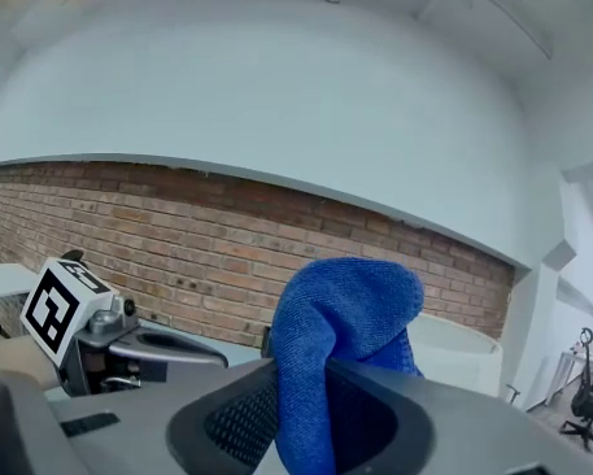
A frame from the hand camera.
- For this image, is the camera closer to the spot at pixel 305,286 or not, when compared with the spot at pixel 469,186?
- Yes.
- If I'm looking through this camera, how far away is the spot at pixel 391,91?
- 0.785 m.
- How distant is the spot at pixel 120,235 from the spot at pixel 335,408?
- 1.083 m.
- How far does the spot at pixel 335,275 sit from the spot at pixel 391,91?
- 1.075 m.
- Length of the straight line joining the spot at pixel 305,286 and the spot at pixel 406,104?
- 1.080 m.
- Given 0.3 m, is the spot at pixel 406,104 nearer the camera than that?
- No.
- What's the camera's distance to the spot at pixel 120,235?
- 0.749 m.
